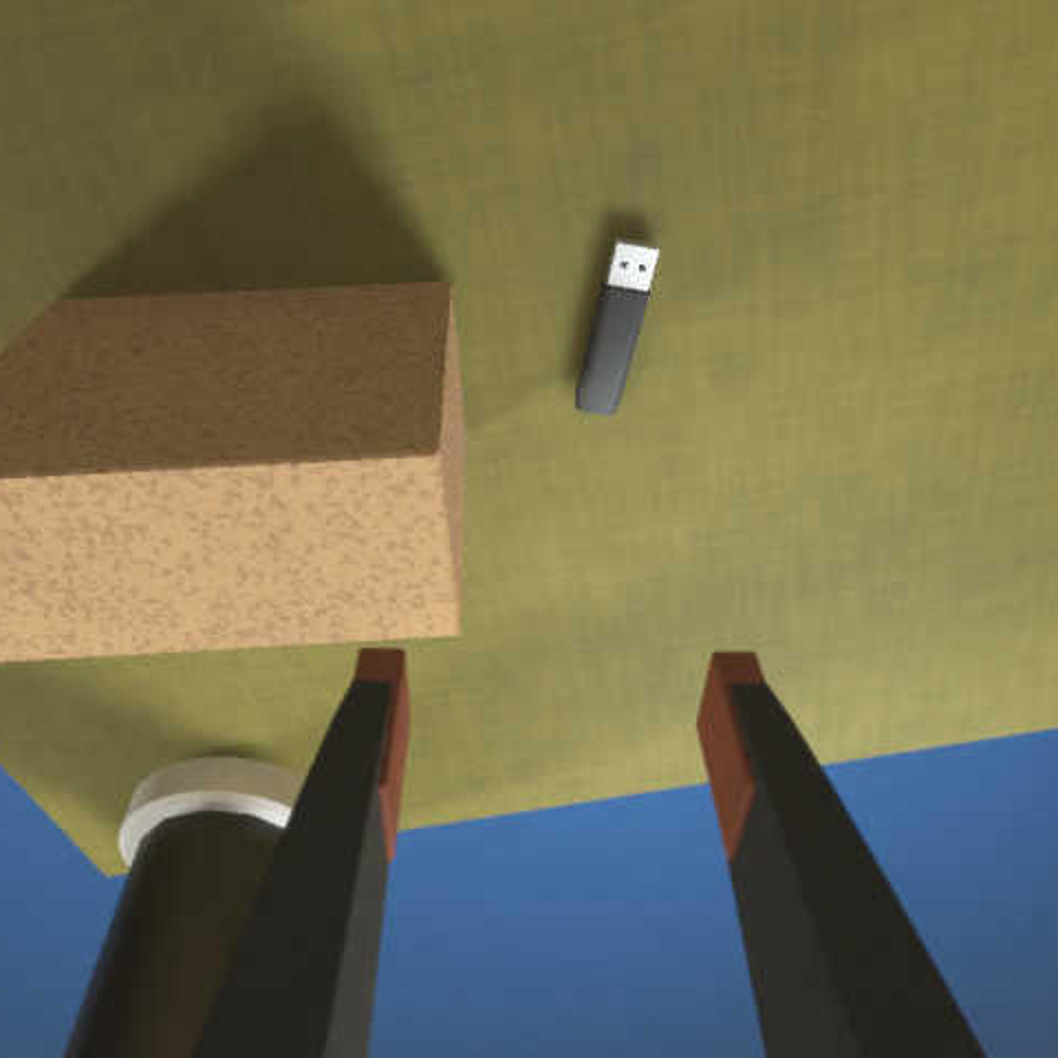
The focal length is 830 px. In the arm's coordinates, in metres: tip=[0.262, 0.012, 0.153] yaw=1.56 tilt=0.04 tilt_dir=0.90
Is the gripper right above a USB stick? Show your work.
USB stick: pixel (616, 327)
Spot straight below the gripper: (524, 347)
Error right in the image ≈ 0.026 m
Error up in the image ≈ 0.010 m
Image right, in the arm's axes = (cos(yaw), sin(yaw)) = (cos(1.56), sin(1.56)) = (0.011, 1.000)
Image up, in the arm's axes = (-sin(yaw), cos(yaw)) = (-1.000, 0.011)
Move = error right × image right + error up × image up = 0.026 × (0.011, 1.000) + 0.010 × (-1.000, 0.011) = (-0.010, 0.026) m
Goal = tip + move = (0.262, 0.012) + (-0.010, 0.026) = (0.252, 0.038) m
Length of the move = √((-0.010)² + 0.026²) = 0.028 m
Lined up (within 0.02 m)? 0.028 ≥ 0.02, so no
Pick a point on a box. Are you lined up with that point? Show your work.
Box: pixel (199, 477)
Spot straight below the gripper: (524, 347)
Error right in the image ≈ -0.068 m
Error up in the image ≈ 0.014 m (as if seen from straight overhead; perspective puts the point's pixel below the landing spot)
Image right, in the arm's axes = (cos(yaw), sin(yaw)) = (cos(1.56), sin(1.56)) = (0.011, 1.000)
Image up, in the arm's axes = (-sin(yaw), cos(yaw)) = (-1.000, 0.011)
Move = error right × image right + error up × image up = -0.068 × (0.011, 1.000) + 0.014 × (-1.000, 0.011) = (-0.015, -0.068) m
Goal = tip + move = (0.262, 0.012) + (-0.015, -0.068) = (0.247, -0.056) m
Length of the move = √((-0.015)² + (-0.068)²) = 0.070 m
Lined up (within 0.02 m)? 0.070 ≥ 0.02, so no
